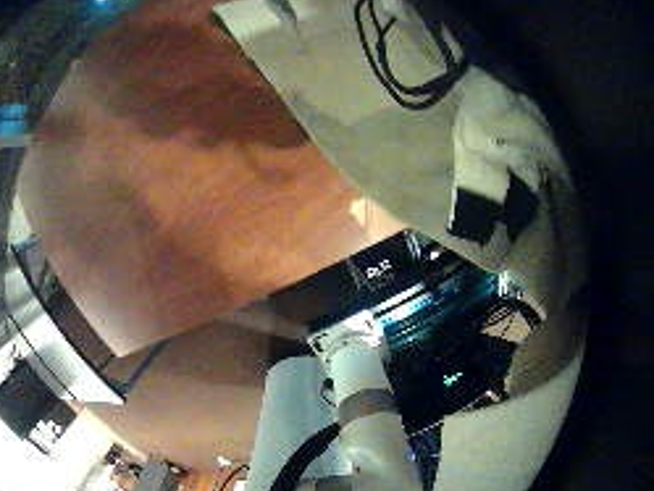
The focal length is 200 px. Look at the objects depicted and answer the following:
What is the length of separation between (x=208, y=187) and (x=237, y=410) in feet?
6.582

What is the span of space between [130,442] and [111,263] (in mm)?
6005

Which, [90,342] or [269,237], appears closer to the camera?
[269,237]

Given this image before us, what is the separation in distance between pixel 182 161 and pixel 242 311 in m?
1.008

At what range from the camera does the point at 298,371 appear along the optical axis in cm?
96.7

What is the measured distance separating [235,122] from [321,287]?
940 mm

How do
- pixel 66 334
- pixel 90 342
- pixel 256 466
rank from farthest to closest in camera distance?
1. pixel 90 342
2. pixel 256 466
3. pixel 66 334

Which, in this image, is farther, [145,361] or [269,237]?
[145,361]

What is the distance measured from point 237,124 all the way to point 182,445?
154.76 inches

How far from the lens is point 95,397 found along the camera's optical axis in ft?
0.883

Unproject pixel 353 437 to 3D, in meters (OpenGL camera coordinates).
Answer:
(0.062, -0.236, -0.192)

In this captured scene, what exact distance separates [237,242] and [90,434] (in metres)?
6.129

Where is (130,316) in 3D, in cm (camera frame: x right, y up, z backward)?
(-37.1, -12.9, -23.1)

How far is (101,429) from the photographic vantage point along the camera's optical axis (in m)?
1.023

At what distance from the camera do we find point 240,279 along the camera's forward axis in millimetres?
257

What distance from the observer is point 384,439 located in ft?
0.591

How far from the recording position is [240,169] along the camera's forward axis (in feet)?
0.736

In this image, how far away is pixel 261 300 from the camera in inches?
40.57

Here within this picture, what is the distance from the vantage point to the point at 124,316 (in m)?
0.228

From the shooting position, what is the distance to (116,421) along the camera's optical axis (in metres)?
1.157

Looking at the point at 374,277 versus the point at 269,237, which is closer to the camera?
the point at 269,237

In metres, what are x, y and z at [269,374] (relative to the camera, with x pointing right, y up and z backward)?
(-0.303, -0.801, -1.030)

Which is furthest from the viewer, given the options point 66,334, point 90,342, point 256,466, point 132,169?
point 90,342
